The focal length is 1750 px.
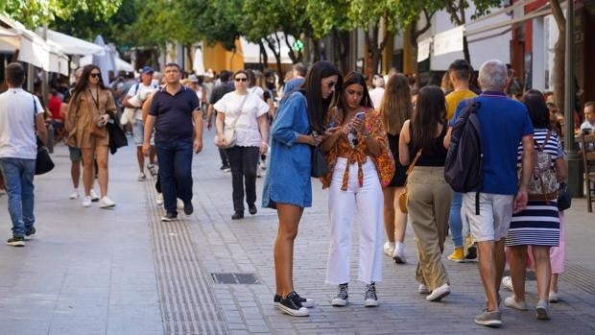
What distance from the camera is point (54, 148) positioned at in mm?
40341

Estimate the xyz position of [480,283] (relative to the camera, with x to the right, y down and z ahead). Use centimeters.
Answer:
(147, 93, 1407)

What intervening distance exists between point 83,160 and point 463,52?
10.8m

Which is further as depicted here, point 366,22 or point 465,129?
point 366,22

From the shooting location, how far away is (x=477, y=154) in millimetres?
11443

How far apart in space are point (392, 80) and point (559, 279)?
2.48 meters

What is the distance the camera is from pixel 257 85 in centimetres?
2953

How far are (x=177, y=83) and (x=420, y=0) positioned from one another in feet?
44.1

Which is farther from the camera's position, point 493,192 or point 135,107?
point 135,107

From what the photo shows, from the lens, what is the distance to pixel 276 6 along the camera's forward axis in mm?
55418

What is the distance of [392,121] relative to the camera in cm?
1555

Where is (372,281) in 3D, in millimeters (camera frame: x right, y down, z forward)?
(532, 807, 12385)

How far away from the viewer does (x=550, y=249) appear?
12.6m

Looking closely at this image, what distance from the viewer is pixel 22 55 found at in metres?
27.8

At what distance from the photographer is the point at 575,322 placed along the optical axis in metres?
11.8

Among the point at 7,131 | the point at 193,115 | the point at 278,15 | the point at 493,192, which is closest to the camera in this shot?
the point at 493,192

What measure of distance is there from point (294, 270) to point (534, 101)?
338 centimetres

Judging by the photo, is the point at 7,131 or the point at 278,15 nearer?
the point at 7,131

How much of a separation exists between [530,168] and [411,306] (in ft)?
5.22

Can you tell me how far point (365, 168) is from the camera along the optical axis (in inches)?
483

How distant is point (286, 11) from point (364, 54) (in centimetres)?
538

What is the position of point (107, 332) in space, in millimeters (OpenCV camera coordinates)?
(-1190, 1037, 11005)

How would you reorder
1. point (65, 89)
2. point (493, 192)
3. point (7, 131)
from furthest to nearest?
point (65, 89)
point (7, 131)
point (493, 192)
